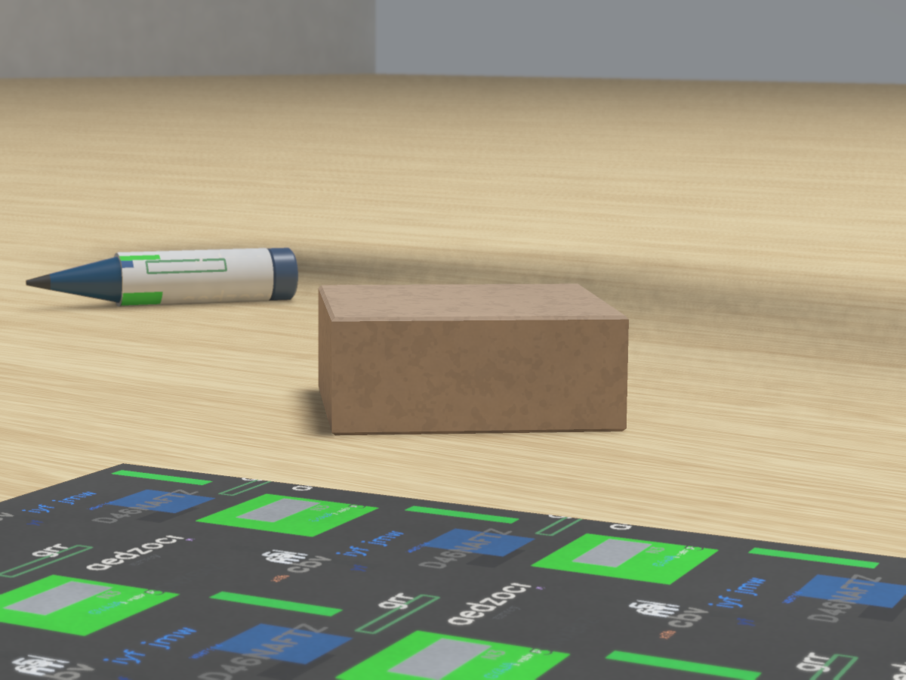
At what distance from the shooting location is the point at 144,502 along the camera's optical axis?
33.1cm

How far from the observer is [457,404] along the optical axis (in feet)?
1.450

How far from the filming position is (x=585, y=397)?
44.5cm

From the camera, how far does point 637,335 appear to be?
1.963 ft

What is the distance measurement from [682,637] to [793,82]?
475.8 centimetres

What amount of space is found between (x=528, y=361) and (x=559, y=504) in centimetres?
7.1

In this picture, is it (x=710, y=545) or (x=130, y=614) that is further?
(x=710, y=545)

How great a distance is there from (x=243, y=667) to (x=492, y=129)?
1813 mm

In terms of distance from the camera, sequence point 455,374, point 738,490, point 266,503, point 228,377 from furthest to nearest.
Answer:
point 228,377 → point 455,374 → point 738,490 → point 266,503

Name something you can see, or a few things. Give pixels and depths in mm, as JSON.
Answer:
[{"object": "box", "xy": [471, 359], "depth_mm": 441}]

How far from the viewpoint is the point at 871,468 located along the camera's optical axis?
16.21 inches

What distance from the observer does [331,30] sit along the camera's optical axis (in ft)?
18.265

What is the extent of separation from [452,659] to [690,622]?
0.036m

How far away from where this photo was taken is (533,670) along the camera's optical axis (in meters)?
0.244

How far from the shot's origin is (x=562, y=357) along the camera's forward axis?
0.443 metres

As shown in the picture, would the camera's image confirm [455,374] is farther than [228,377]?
No

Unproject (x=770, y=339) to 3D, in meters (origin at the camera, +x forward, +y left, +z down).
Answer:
(0.591, -0.095, 0.000)

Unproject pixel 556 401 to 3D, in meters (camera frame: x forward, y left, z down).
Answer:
(0.445, -0.023, 0.014)
